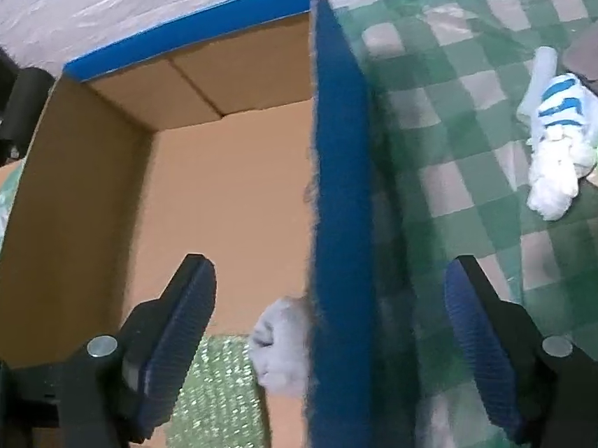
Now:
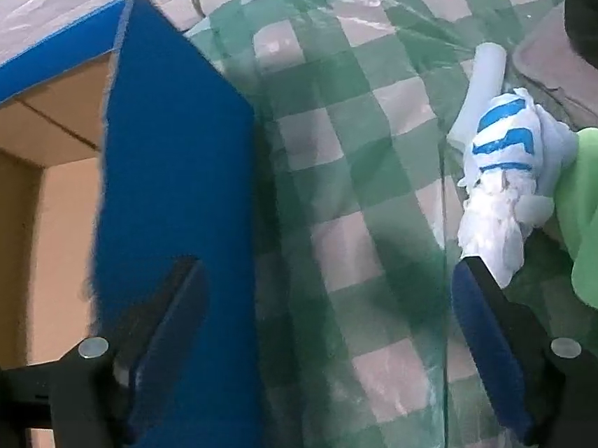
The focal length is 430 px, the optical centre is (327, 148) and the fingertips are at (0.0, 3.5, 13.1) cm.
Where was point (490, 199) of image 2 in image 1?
[553, 145]
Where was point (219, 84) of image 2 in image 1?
[354, 58]
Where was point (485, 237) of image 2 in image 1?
[549, 173]
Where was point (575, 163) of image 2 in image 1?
out of view
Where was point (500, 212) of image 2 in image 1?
[560, 155]
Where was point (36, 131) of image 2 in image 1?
[163, 93]
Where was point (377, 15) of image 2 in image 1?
[460, 23]
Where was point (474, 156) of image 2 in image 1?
[540, 118]
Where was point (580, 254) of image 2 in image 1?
out of view
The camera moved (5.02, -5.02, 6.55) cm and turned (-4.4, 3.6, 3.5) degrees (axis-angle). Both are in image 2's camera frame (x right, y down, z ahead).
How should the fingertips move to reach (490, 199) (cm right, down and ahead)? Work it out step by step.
In image 1: (553, 145)
Lens distortion: large, but it mostly cancels out here
Without the rotation = (553, 145) rotated by (4.4, -3.6, -3.5) degrees = (519, 100)
Shift in y = 100 - 199 = -99 px
Pixels from centre = 100 - 148 = -48 px
Depth = (focal length * move down - pixels from centre * move ahead) / shift = (430 * (-5.02) - (-48) * 6.55) / (-99) = (-2158.6 - (-314.4)) / (-99) = -1844.2 / (-99) = 18.6 cm
Right of the camera: about 7.5 cm
Down from the camera: about 2.3 cm
Offset = (right, down, depth) - fingertips = (7.5, 2.3, 18.6) - (0.0, 3.5, 13.1) = (7.5, -1.2, 5.5) cm
Between the fingers? no
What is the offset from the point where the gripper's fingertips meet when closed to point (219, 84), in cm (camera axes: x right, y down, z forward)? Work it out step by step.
In image 1: (354, 58)
Lens distortion: small
Without the rotation = (354, 58) rotated by (4.4, -3.6, -3.5) degrees = (321, 22)
Shift in x = 321 - 219 = 102 px
Pixels from centre = 321 - 327 = -6 px
Depth = (focal length * move right - pixels from centre * move ahead) / shift = (430 * 5.02 - (-6) * 6.55) / 102 = (2158.6 - (-39.3)) / 102 = 2197.9 / 102 = 21.5 cm
Right of the camera: about -5.6 cm
Down from the camera: about -3.4 cm
Offset = (right, down, depth) - fingertips = (-5.6, -3.4, 21.5) - (0.0, 3.5, 13.1) = (-5.6, -6.9, 8.4) cm
Between the fingers? no
